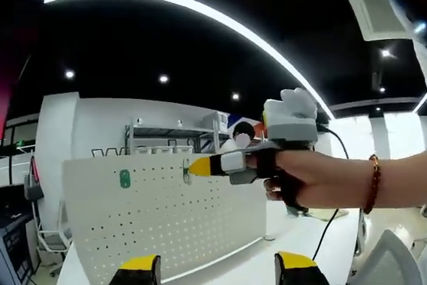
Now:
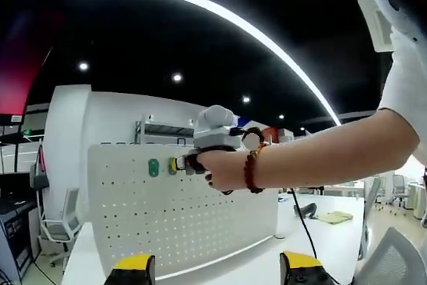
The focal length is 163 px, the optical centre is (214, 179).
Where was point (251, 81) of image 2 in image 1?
[240, 77]
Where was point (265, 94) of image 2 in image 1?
[254, 90]
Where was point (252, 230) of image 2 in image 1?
[242, 232]
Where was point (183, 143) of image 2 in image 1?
[174, 144]
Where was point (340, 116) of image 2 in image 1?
[333, 107]
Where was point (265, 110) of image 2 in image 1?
[255, 106]
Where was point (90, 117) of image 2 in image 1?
[80, 124]
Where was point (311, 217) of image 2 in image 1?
[304, 214]
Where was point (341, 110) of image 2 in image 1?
[333, 101]
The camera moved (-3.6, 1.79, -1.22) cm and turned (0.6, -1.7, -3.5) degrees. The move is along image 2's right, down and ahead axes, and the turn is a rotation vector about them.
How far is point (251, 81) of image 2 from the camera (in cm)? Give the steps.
Same point in image 1: (240, 77)
Lens distortion: too large to triangulate
Depth ~ 294.6 cm
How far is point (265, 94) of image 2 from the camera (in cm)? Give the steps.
Same point in image 1: (254, 90)
Lens distortion: too large to triangulate
Depth ~ 346.2 cm
